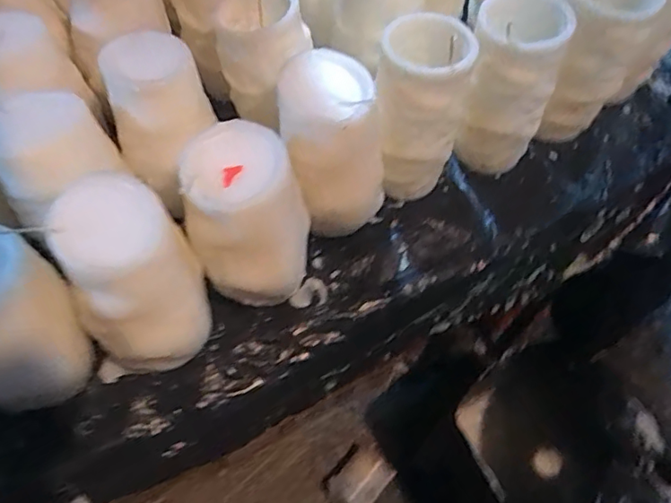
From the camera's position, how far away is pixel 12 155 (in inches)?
11.41

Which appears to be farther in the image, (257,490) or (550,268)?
(257,490)

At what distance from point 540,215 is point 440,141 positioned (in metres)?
0.101

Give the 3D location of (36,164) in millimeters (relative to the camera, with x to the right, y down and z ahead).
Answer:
(-166, -48, 290)

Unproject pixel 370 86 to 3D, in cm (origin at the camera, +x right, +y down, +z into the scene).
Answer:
(1.9, -9.3, 30.7)

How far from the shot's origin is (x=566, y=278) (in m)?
0.451

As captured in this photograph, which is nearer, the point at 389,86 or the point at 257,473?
the point at 389,86

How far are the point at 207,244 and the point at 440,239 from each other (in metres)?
0.171

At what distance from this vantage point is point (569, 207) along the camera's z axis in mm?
410

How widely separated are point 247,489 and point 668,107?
32.77 inches

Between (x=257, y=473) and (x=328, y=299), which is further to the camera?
(x=257, y=473)

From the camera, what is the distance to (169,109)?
327 mm

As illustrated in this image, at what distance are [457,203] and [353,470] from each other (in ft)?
2.055

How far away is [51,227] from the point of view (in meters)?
0.248

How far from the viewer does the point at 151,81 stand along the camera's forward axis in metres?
0.325

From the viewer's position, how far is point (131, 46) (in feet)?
1.074

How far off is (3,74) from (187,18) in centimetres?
14.0

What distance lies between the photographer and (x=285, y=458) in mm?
944

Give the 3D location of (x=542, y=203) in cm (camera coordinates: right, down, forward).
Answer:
(15.2, -3.6, 40.8)

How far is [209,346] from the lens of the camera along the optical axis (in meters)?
0.338

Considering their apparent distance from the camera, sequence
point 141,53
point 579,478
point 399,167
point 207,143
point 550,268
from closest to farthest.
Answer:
point 207,143 < point 141,53 < point 399,167 < point 550,268 < point 579,478

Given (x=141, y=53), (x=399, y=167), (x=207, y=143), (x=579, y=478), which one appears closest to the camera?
(x=207, y=143)

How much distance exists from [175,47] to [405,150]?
160mm
